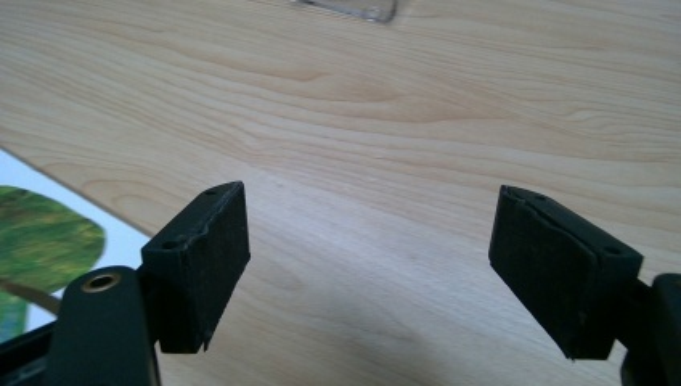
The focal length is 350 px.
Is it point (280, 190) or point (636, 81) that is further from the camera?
point (636, 81)

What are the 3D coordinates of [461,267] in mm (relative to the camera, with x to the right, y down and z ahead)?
(52, 32, 148)

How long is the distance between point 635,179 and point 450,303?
11.9cm

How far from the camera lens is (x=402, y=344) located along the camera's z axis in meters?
0.131

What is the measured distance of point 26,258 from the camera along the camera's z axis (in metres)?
0.137

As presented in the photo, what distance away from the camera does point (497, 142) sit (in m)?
0.188

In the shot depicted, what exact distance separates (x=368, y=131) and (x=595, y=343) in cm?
14.5

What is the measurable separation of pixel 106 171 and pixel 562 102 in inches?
10.19

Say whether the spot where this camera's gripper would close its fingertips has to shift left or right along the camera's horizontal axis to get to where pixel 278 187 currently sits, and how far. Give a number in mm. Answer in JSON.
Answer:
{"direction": "left", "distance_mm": 39}

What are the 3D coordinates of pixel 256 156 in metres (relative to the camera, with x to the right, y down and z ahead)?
(-0.044, -0.019, 0.185)

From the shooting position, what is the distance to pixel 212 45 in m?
0.244

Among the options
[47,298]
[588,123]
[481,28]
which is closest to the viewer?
[47,298]

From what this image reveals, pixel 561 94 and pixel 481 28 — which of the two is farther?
pixel 481 28

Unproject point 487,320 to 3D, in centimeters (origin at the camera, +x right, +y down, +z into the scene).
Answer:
(5.7, 5.0, 13.5)

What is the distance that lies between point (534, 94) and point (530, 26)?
0.078 meters

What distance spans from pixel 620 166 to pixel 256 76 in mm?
212

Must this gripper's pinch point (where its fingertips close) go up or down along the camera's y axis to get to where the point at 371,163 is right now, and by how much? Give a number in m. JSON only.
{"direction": "up", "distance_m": 0.022}

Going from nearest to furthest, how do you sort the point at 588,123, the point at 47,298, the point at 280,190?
1. the point at 47,298
2. the point at 280,190
3. the point at 588,123

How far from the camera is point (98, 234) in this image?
14.3cm

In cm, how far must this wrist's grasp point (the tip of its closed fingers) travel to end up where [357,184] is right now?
6.2

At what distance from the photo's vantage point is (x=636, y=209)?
0.162 m

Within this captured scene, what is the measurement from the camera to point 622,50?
23.4 cm

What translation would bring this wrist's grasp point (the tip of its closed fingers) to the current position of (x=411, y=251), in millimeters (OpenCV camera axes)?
(22, 19, 40)

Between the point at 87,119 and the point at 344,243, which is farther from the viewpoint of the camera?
the point at 87,119

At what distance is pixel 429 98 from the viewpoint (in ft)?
0.684

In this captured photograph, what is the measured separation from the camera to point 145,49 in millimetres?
244

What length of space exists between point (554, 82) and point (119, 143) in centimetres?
26.0
